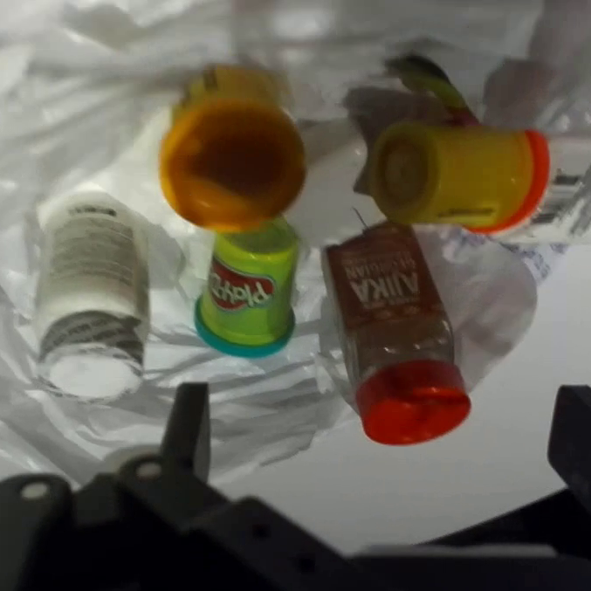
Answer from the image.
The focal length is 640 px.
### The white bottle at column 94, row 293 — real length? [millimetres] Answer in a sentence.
Lengthwise, the white bottle at column 94, row 293 comes in at around 91 millimetres.

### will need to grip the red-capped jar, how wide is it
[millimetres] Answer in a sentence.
A gripper closing on the red-capped jar needs an opening of about 45 millimetres.

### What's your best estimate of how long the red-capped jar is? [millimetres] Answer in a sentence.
The maximum extent of the red-capped jar is roughly 95 millimetres.

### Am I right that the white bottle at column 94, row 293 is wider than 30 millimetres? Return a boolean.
true

